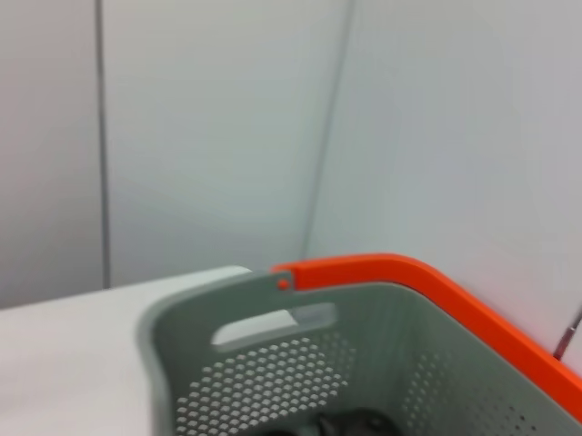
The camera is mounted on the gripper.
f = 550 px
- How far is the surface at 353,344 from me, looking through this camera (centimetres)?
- About 50 cm.
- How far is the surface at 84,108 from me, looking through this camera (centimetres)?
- About 63 cm.
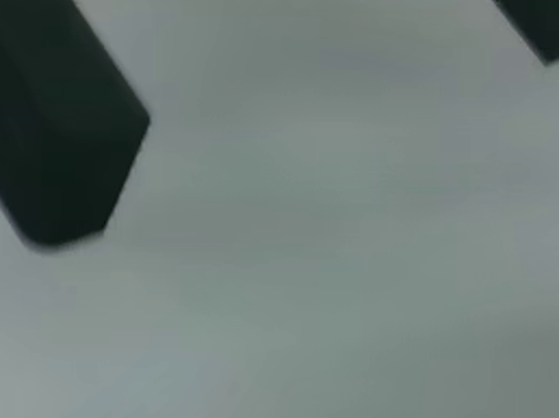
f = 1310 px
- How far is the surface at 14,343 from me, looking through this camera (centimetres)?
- About 31 cm.
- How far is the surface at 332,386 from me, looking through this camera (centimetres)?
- About 30 cm.
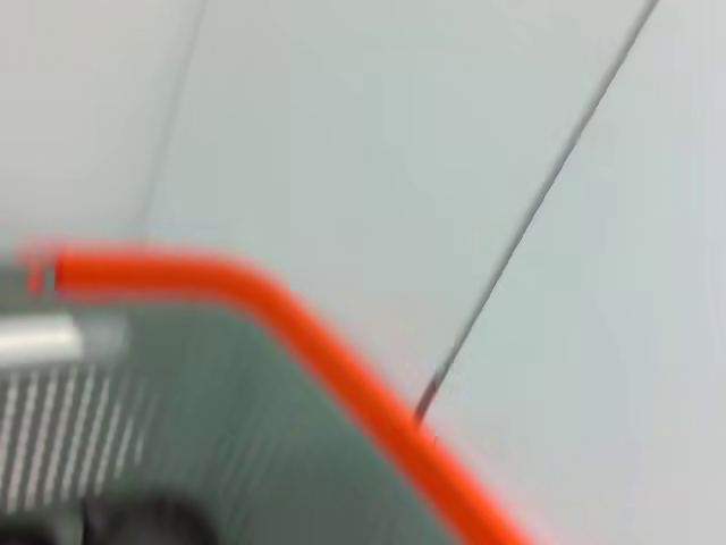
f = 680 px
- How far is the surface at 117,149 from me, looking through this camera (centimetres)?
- About 70 cm.
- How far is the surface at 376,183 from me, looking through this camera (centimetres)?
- About 41 cm.
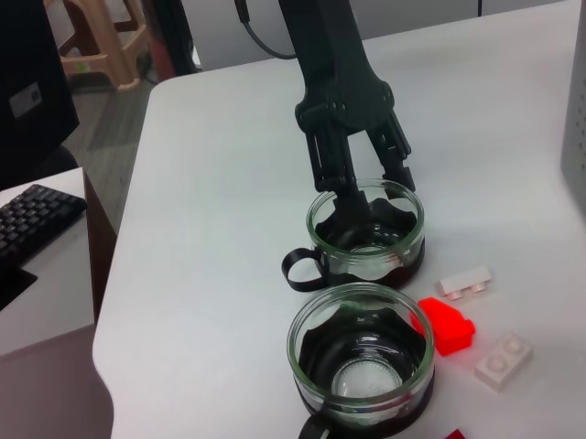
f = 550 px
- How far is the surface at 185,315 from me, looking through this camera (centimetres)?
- About 38 cm.
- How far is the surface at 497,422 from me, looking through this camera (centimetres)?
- About 29 cm.
